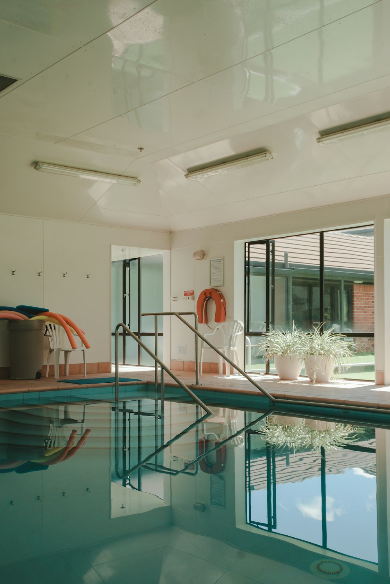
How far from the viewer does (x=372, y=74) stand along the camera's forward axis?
458 centimetres

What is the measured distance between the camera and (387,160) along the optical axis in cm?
614

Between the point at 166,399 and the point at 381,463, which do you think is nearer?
the point at 381,463

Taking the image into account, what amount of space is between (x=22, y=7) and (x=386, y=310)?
5.15 metres

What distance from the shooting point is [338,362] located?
7.11 meters

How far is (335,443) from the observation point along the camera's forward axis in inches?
166

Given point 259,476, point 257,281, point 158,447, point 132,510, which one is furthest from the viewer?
point 257,281

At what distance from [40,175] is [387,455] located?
5565mm

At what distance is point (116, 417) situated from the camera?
5402mm

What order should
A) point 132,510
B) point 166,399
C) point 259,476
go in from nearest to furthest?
1. point 132,510
2. point 259,476
3. point 166,399

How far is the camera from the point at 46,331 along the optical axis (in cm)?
765

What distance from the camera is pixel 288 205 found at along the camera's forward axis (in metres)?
7.64

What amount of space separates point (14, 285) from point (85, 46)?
14.8 feet

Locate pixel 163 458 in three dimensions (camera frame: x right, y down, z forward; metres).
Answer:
(-0.21, 1.15, 3.78)

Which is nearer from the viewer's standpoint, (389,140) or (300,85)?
(300,85)

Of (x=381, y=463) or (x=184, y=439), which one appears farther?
(x=184, y=439)

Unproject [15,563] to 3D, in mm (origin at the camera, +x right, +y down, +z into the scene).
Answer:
(-671, 1019, 2051)

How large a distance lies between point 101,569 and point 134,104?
4.20 m

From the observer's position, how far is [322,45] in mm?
4035

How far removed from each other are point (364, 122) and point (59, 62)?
3092 millimetres

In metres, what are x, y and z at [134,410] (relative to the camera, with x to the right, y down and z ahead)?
(-0.65, 1.27, 5.86)

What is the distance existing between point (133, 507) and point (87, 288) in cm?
614

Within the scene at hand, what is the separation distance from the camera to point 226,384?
22.6 feet
